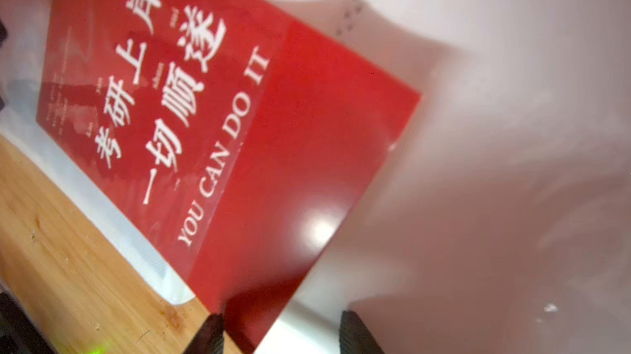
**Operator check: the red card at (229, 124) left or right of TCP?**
From what I can see, left.

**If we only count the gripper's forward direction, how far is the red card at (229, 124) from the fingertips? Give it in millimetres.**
The red card at (229, 124) is 25 millimetres ahead.

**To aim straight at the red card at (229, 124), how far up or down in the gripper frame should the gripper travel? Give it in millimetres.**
Approximately 60 millimetres up.

